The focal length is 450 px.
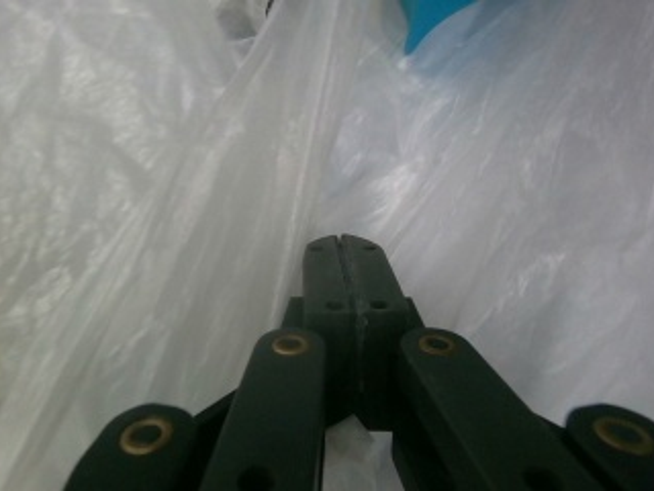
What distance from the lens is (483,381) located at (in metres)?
0.064

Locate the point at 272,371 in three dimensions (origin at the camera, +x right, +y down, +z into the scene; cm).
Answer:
(-0.8, 1.9, 6.6)

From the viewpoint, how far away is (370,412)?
0.079m

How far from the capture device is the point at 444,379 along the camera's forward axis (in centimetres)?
6.4

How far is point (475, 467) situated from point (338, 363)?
31mm

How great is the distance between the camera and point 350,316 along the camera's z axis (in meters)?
0.078

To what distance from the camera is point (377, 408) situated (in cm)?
7.9

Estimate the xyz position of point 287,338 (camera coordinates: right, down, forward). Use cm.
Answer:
(-0.7, 1.5, 7.3)

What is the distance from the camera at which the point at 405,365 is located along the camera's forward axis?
0.070 metres

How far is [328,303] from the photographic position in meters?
0.081

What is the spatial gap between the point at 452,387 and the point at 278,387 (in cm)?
2.4

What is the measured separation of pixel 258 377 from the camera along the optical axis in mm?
65

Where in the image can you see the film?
[272,185]

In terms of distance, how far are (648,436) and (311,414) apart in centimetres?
4.2
